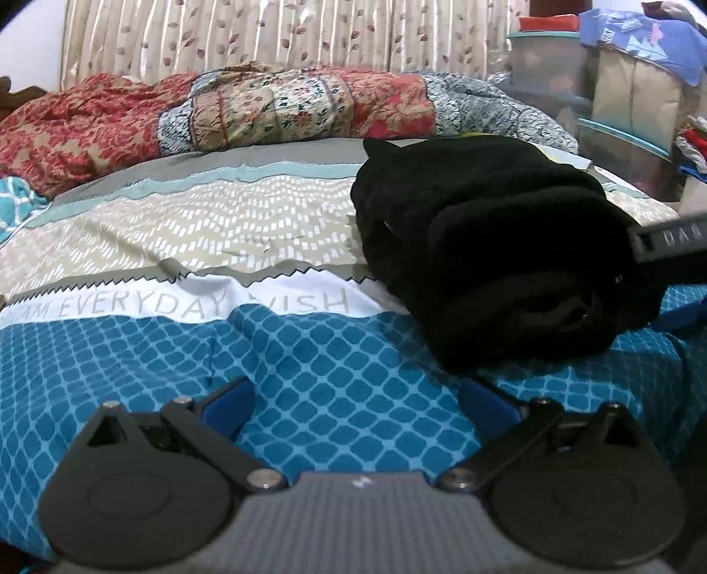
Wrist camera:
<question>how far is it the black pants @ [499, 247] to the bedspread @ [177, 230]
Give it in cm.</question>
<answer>26.1 cm.</answer>
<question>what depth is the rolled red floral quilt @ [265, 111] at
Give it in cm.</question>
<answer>57.5 cm.</answer>
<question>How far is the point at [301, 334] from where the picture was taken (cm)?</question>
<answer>15.7 cm.</answer>
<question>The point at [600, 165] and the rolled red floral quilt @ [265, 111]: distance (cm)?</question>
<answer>97.4 cm.</answer>
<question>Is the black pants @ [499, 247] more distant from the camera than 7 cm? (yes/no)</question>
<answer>Yes.</answer>
